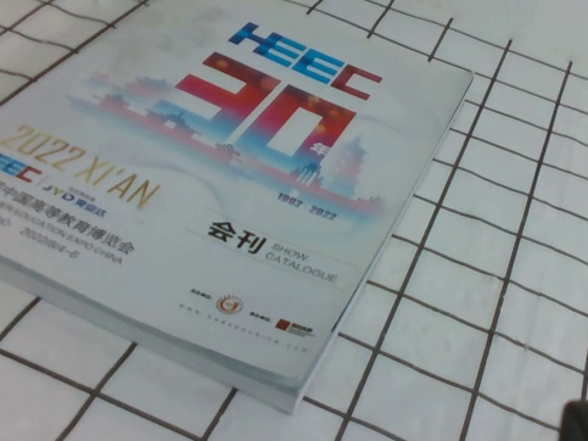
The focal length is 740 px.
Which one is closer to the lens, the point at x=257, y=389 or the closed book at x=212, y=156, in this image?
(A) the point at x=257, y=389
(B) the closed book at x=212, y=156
A
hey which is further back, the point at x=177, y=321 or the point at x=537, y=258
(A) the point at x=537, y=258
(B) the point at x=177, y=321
A
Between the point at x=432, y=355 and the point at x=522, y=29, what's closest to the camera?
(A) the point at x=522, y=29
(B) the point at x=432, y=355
B
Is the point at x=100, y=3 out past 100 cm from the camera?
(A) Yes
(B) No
B
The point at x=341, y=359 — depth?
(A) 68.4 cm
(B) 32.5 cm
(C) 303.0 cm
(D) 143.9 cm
B
